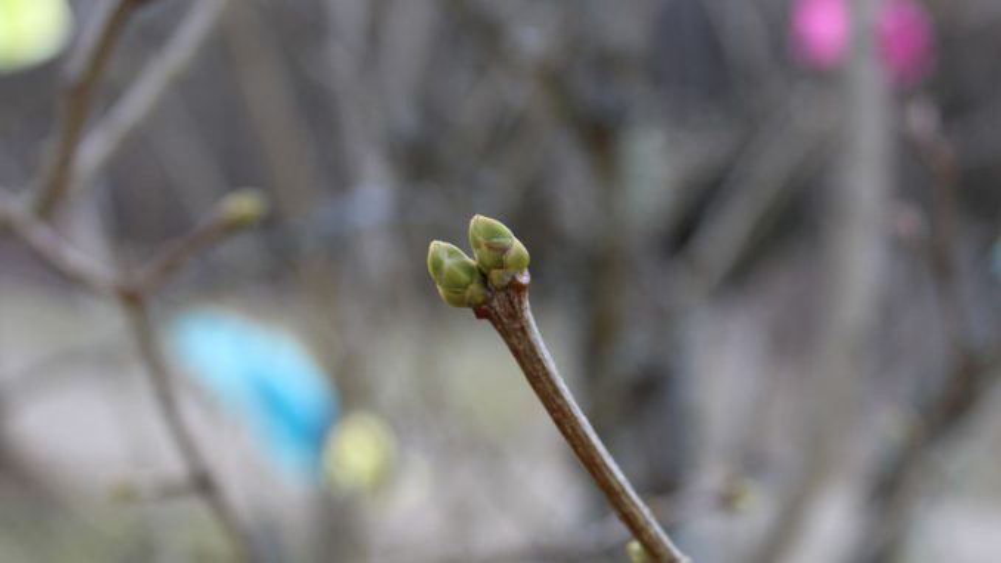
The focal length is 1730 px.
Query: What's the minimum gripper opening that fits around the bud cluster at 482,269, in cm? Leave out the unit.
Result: 1.3
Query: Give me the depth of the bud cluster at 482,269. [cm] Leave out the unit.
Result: 23.1
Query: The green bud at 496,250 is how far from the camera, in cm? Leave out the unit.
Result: 22.9
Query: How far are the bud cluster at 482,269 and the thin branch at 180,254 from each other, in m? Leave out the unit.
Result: 0.141
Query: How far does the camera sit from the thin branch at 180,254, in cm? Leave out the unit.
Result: 35.7
